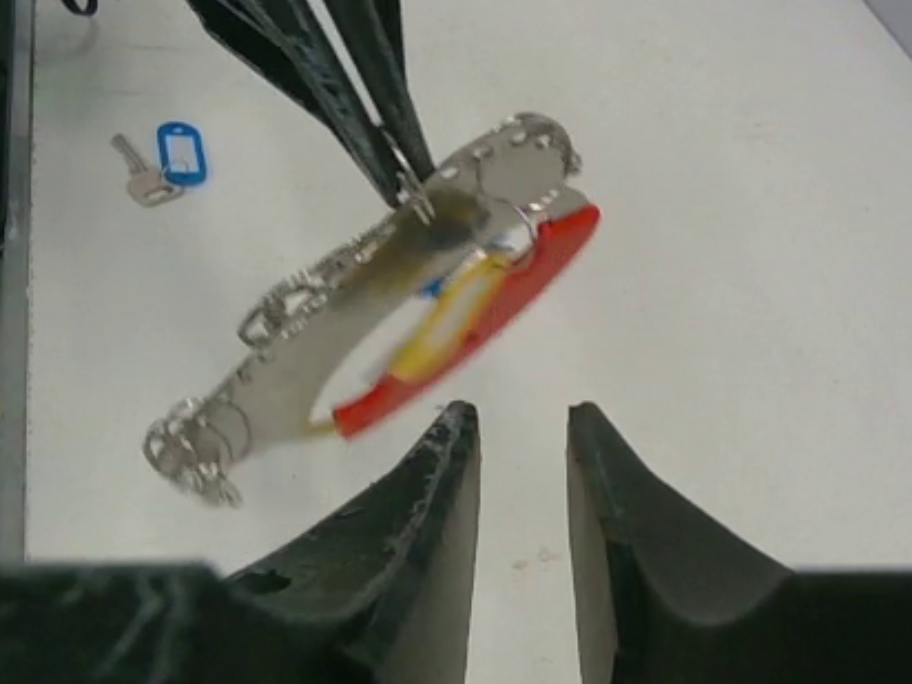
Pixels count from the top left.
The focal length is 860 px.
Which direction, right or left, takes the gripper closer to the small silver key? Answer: left
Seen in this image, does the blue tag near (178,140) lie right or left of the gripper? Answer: left
